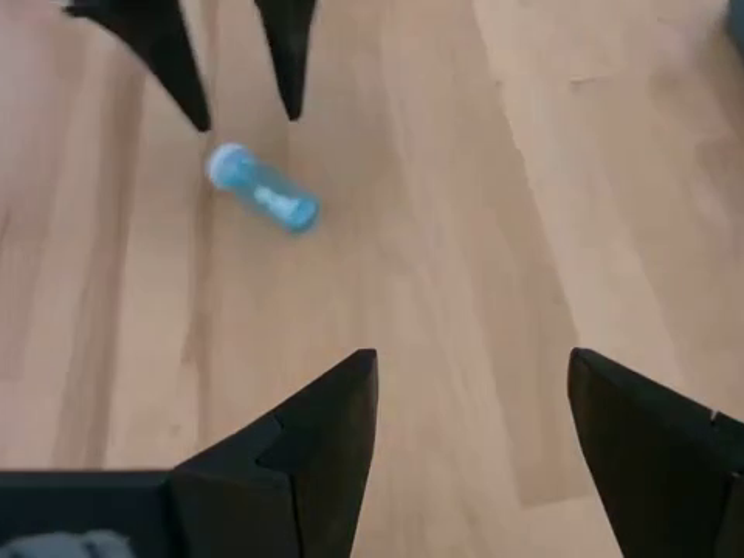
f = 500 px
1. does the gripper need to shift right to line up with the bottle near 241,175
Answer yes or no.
no
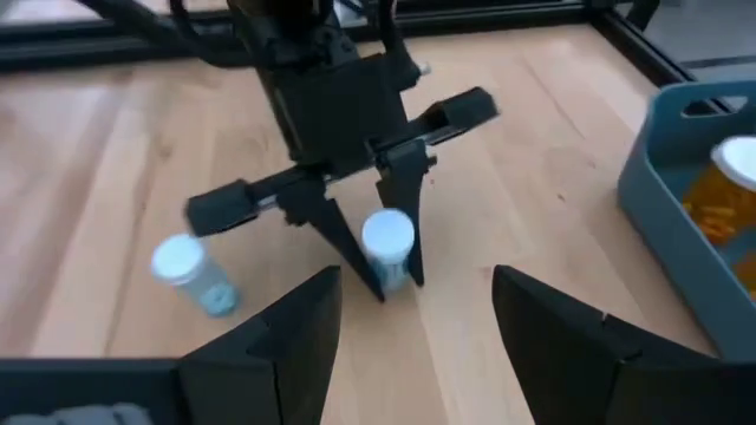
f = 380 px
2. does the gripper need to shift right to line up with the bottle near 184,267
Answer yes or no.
no
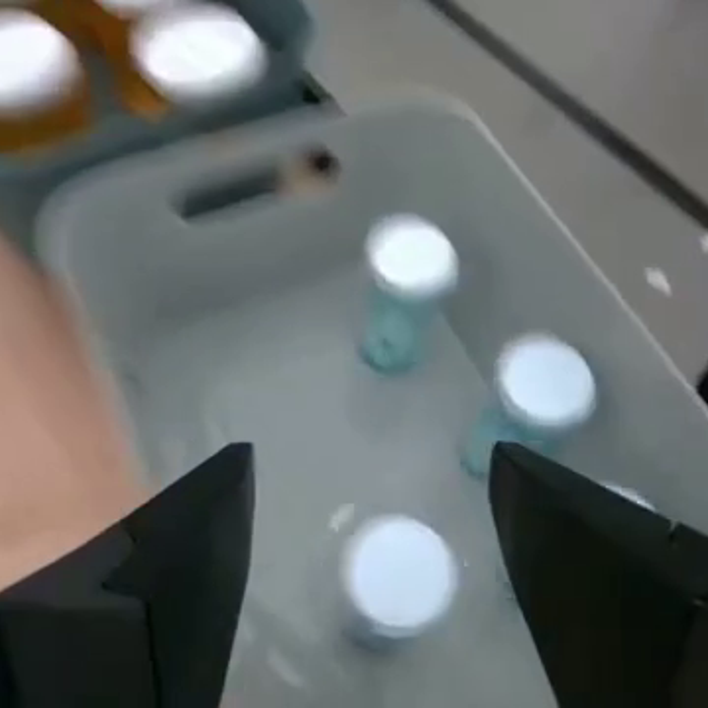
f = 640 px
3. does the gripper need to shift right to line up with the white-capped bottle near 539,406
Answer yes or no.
yes
